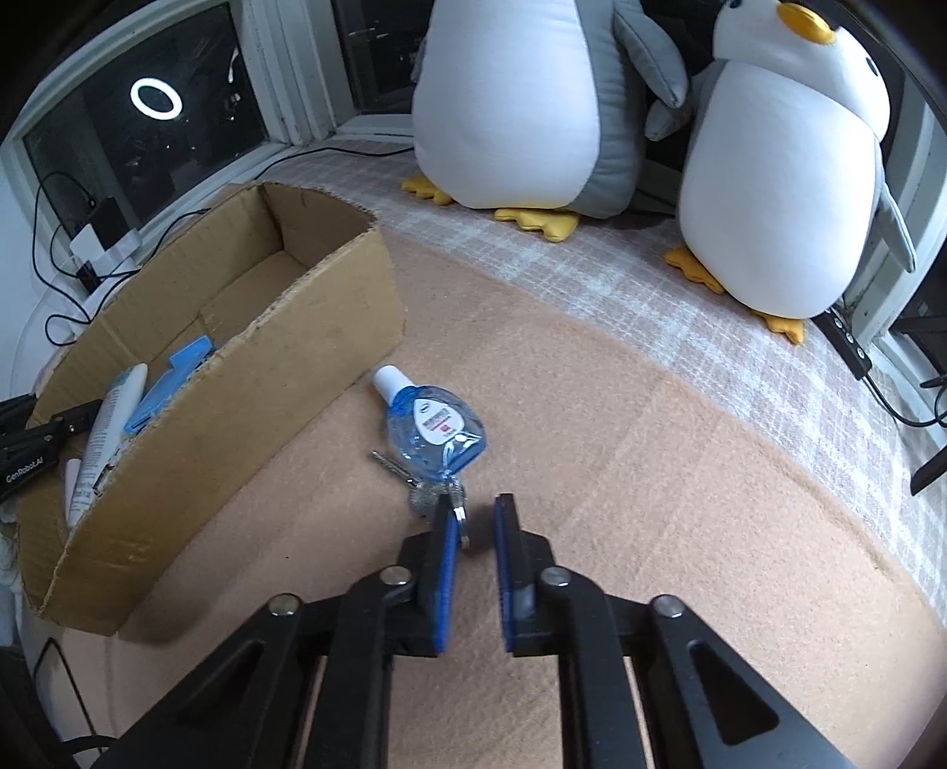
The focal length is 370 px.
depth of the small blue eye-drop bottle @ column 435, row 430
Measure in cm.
13 centimeters
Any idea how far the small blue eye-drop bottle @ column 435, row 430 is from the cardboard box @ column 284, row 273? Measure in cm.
17 centimeters
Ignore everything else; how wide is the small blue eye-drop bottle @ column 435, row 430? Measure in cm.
3 centimeters
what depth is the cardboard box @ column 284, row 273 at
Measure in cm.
21 centimeters
